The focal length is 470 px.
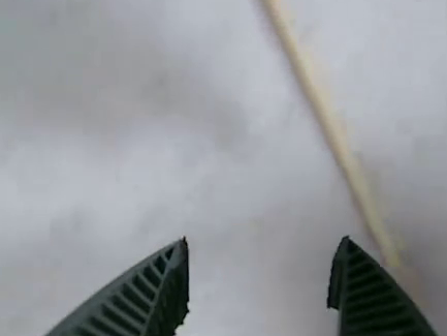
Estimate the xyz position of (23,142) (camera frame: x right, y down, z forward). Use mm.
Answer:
(-68, -9, 157)

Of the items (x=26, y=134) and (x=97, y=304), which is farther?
(x=26, y=134)

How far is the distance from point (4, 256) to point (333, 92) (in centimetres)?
13.0

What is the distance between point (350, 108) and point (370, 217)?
0.134ft

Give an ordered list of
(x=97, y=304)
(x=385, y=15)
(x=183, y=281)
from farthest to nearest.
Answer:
(x=385, y=15) → (x=183, y=281) → (x=97, y=304)

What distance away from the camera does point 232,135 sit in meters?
0.16

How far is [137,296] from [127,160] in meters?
0.07

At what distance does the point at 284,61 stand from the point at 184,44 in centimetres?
3.3

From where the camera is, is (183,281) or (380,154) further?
(380,154)

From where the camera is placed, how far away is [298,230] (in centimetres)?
16.9

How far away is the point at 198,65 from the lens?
0.502ft

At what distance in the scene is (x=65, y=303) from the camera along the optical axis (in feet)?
0.57

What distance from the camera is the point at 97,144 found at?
15.8 cm

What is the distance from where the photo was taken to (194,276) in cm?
17.3

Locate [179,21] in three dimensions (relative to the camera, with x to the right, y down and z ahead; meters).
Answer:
(-0.014, -0.047, 0.149)

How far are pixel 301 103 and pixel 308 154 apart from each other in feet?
0.06

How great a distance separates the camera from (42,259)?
169 mm

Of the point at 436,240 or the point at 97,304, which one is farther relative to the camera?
the point at 436,240

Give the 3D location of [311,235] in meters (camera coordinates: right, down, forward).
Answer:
(0.032, 0.024, 0.170)

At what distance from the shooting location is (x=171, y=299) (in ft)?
0.36

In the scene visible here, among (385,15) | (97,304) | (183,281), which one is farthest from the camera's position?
(385,15)

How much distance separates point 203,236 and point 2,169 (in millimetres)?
73

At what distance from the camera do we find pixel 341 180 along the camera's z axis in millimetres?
165
